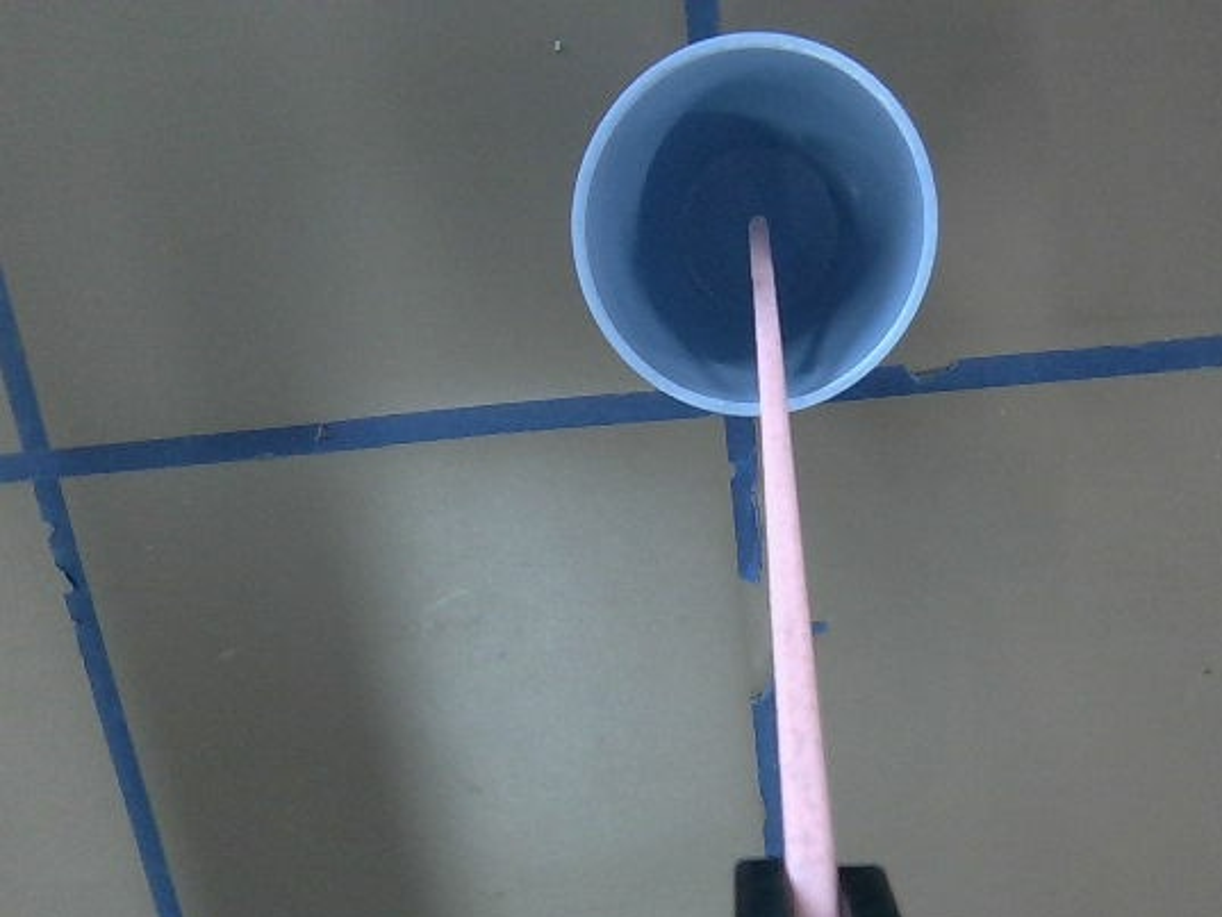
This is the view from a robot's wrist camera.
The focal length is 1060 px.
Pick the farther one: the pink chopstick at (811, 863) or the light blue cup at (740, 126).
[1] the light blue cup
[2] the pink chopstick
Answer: 1
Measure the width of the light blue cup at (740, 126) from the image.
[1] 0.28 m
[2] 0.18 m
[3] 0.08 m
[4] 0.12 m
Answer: 3
